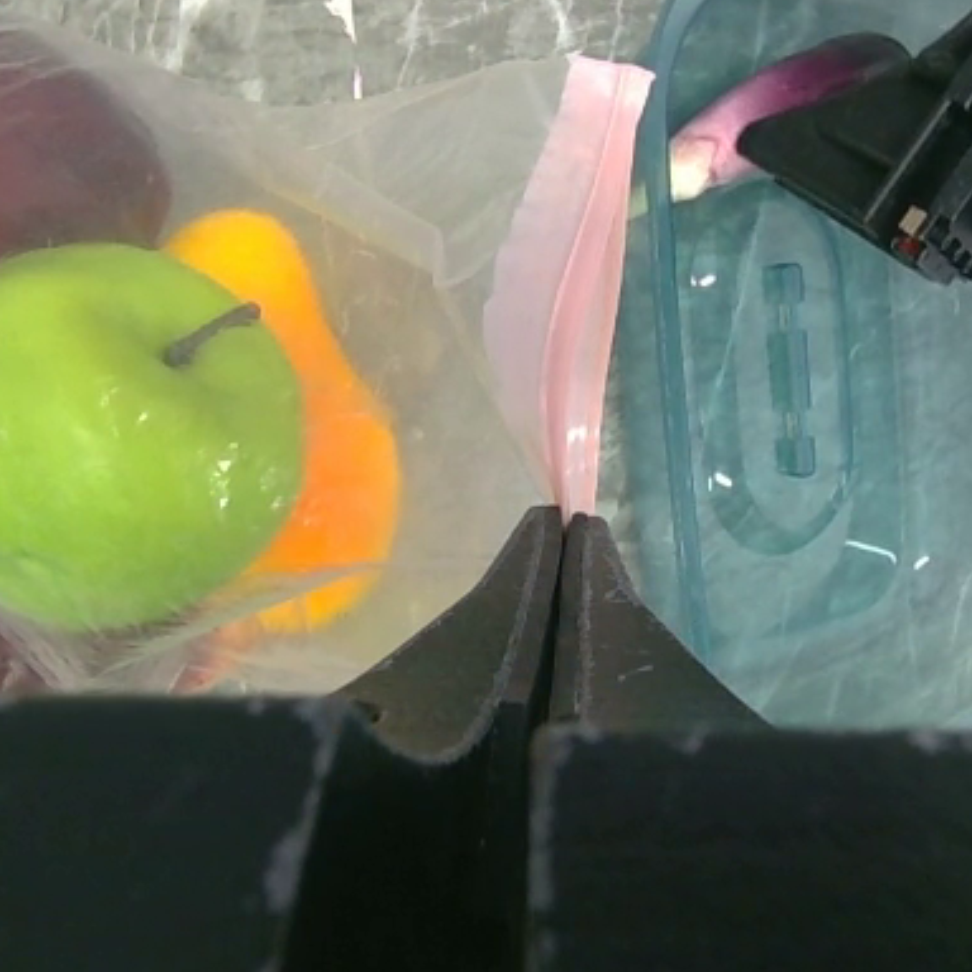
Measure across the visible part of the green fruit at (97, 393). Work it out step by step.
Actual size: about 8.0 cm
Endpoints: (97, 244), (97, 629)
Size in pixels = 629 - 244 = 385 px
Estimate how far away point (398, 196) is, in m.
0.367
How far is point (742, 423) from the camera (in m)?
0.477
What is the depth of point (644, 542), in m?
0.451
